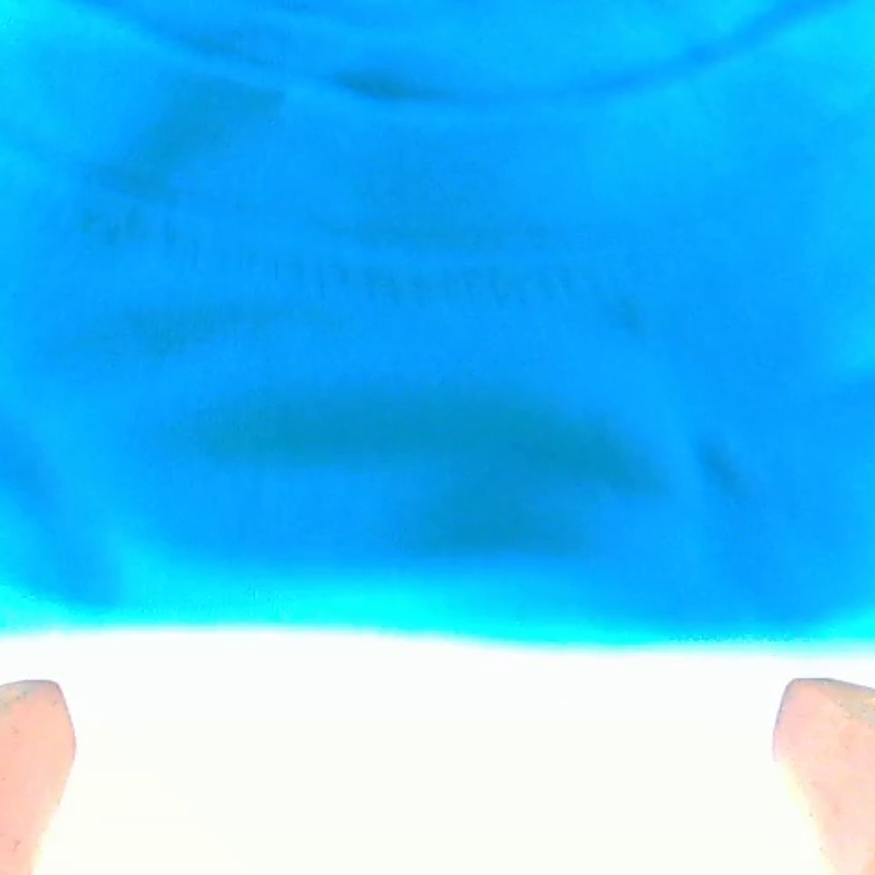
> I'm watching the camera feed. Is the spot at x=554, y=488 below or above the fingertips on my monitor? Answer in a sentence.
The spot at x=554, y=488 appears above the fingertips in the picture.
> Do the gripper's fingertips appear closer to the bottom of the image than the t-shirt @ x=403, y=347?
Yes.
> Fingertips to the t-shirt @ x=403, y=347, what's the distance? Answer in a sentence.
From the end effector fingertips to the t-shirt @ x=403, y=347 it is 6.6 cm.
